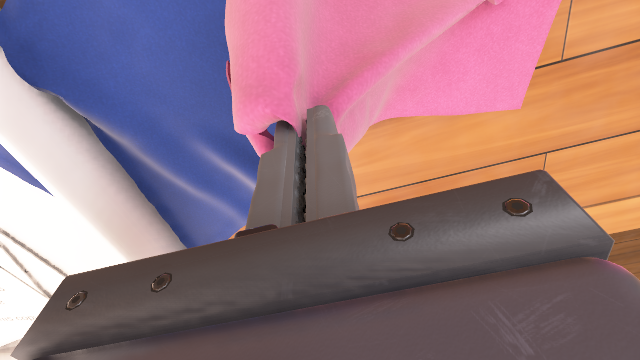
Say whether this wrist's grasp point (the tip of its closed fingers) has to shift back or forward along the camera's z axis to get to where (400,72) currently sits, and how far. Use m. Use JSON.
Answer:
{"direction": "forward", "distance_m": 0.140}

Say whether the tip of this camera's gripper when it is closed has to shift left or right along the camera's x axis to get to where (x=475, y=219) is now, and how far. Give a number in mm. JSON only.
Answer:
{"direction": "right", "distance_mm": 33}

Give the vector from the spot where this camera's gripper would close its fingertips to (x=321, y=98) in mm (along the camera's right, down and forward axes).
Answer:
(6, -19, 22)

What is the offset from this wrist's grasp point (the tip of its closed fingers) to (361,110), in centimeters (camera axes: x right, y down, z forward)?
(3.2, -2.1, 5.7)

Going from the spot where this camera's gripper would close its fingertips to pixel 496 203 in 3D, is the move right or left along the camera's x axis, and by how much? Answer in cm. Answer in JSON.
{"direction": "right", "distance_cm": 3.8}

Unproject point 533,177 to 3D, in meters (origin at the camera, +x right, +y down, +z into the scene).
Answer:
(0.041, 0.000, 0.063)

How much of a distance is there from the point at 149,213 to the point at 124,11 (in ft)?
0.717

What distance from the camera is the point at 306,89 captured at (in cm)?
17.1

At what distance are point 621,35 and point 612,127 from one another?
0.351 feet

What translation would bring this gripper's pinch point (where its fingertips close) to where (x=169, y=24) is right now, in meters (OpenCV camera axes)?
(-0.125, -0.111, 0.131)

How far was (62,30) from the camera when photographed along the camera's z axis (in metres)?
0.280

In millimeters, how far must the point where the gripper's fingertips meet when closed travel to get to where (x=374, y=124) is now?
214

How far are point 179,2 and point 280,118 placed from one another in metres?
0.216

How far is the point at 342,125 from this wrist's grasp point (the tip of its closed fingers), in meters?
0.033

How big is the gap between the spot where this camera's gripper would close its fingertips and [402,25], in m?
0.118

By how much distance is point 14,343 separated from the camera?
59.2 cm

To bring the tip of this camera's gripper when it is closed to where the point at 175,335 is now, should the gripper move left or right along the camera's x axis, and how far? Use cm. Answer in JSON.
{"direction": "left", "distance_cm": 2.0}

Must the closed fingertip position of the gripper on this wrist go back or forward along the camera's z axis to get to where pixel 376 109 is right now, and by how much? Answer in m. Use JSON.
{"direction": "forward", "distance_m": 0.102}

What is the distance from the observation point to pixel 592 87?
0.337 m

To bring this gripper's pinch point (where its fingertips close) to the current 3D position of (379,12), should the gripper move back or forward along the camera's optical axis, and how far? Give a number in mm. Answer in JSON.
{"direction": "forward", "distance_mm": 78}
